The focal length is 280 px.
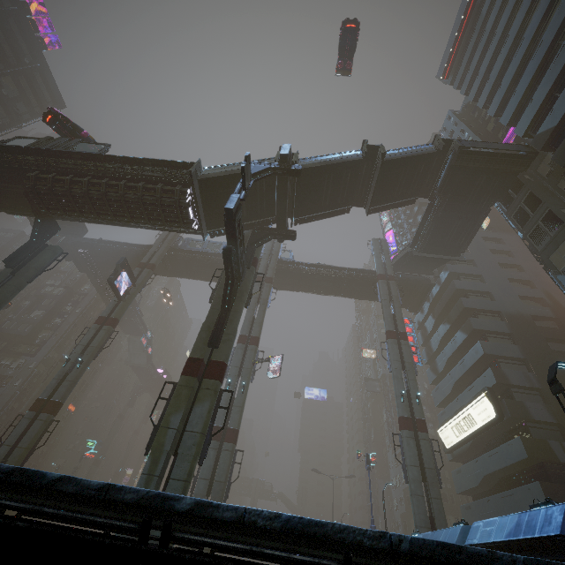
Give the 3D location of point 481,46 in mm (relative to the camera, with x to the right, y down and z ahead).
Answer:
(21922, -26005, 31109)

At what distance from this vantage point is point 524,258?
38.7m

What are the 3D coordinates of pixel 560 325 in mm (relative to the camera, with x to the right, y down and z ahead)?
(30421, 4691, 30953)

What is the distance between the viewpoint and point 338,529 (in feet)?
7.88

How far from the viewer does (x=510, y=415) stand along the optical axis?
2359cm

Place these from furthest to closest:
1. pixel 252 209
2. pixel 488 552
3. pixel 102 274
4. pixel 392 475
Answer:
1. pixel 392 475
2. pixel 102 274
3. pixel 252 209
4. pixel 488 552

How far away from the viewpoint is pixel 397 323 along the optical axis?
31141mm

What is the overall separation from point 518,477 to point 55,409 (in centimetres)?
3919

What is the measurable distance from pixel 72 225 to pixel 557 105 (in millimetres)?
52265

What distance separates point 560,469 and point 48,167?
43417mm

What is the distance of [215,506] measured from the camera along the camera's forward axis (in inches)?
97.8

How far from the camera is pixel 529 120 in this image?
74.3ft

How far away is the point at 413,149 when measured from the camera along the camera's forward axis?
80.8 ft

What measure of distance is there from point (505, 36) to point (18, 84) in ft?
201

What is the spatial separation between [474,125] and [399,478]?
56978 mm

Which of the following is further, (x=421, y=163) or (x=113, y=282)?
(x=113, y=282)

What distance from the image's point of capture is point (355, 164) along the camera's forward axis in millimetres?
22703

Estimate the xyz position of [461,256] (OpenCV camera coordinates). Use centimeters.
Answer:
(1977, -288, 3123)

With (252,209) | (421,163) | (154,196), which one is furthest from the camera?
(421,163)

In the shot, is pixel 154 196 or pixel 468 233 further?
pixel 468 233

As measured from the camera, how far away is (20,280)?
64.4ft

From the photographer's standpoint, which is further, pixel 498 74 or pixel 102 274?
pixel 102 274

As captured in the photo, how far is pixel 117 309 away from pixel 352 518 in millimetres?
85874
